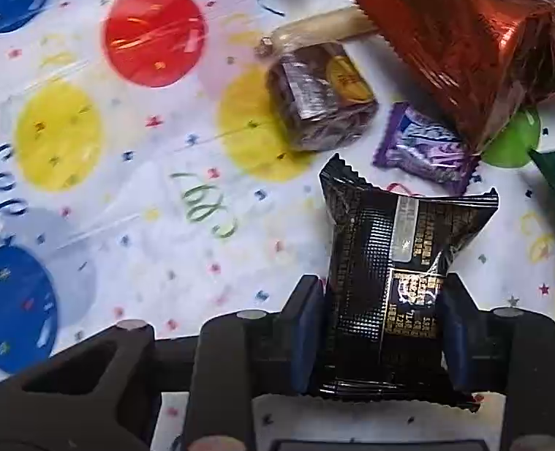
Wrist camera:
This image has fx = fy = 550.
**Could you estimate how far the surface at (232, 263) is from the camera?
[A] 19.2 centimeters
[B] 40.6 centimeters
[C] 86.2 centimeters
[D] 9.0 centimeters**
[A] 19.2 centimeters

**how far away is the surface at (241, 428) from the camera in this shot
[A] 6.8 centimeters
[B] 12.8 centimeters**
[A] 6.8 centimeters

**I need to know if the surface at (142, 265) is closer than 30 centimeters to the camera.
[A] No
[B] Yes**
[B] Yes

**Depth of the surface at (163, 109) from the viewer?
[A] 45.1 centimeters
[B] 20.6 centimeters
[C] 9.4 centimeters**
[B] 20.6 centimeters

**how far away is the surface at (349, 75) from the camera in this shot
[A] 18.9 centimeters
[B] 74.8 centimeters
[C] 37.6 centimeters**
[A] 18.9 centimeters

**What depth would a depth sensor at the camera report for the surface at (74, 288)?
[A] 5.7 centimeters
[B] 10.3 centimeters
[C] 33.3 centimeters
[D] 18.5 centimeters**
[D] 18.5 centimeters

